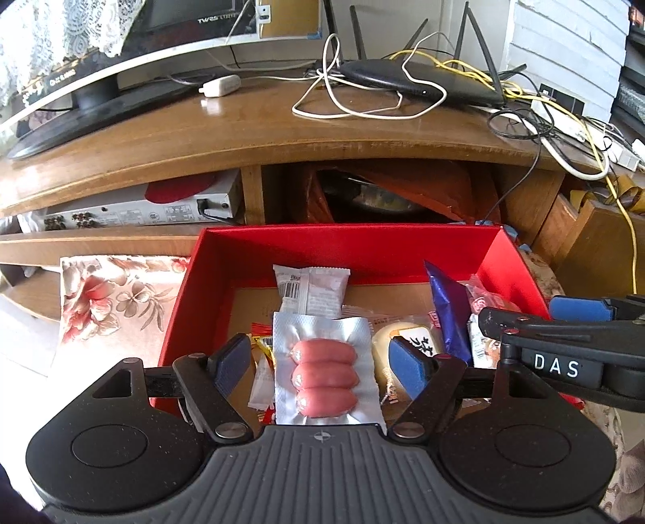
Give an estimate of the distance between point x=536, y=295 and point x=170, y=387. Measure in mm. 252
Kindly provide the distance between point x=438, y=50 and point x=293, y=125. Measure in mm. 474
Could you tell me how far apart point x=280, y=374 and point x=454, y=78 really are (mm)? 450
